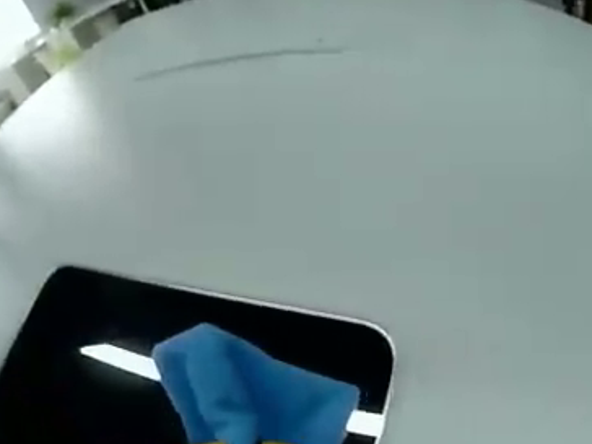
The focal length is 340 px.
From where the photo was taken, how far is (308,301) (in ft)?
0.54

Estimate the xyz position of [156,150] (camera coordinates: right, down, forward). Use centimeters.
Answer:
(-11.7, -6.6, 27.8)

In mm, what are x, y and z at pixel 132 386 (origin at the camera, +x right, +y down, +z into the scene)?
(-78, 78, 139)

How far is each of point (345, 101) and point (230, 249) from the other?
167 mm

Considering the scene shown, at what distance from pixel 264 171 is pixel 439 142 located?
0.13 metres

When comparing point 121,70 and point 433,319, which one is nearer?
point 433,319

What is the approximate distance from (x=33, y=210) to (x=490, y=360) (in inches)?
15.01

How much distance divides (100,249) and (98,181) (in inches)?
3.54

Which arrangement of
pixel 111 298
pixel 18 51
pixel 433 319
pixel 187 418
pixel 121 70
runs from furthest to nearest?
pixel 18 51
pixel 121 70
pixel 111 298
pixel 433 319
pixel 187 418

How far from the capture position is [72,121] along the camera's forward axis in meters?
0.39

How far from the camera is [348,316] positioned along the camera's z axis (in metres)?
0.15

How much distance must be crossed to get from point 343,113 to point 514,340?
0.20m

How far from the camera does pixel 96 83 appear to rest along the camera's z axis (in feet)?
1.57

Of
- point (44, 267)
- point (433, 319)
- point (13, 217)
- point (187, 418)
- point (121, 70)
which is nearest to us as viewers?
point (187, 418)

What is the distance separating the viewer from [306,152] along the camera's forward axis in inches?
9.41

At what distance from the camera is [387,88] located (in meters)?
0.29

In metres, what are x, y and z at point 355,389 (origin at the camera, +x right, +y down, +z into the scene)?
(0.026, 0.065, 0.124)

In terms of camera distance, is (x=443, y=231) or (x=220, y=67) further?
(x=220, y=67)

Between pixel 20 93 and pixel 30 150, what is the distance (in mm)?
4546

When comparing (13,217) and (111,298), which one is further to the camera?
(13,217)

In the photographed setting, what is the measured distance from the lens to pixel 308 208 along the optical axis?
8.01 inches

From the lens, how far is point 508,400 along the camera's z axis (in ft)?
0.38

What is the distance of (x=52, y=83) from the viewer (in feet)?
2.05
